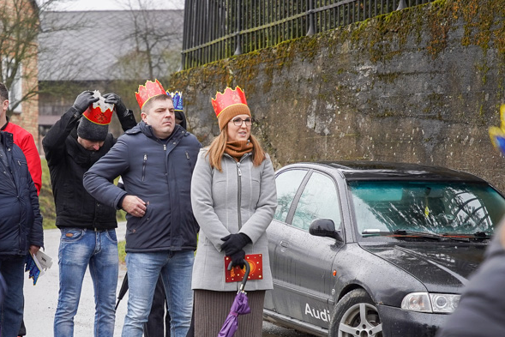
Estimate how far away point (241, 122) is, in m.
12.633
